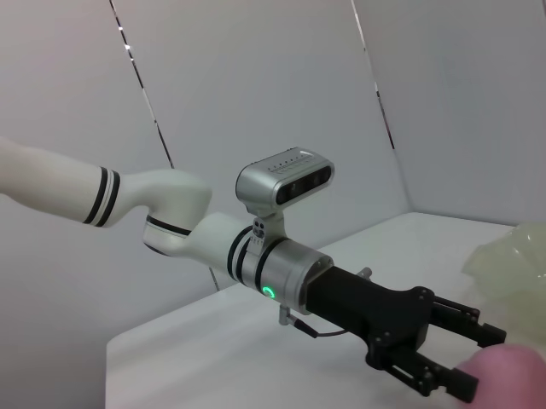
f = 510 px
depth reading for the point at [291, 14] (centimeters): 87.4
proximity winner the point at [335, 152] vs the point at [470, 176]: point at [470, 176]
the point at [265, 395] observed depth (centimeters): 51.1
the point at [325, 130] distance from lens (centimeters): 92.1
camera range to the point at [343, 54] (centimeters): 91.2
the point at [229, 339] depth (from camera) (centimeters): 67.6
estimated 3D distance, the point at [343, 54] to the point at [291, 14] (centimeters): 11.5
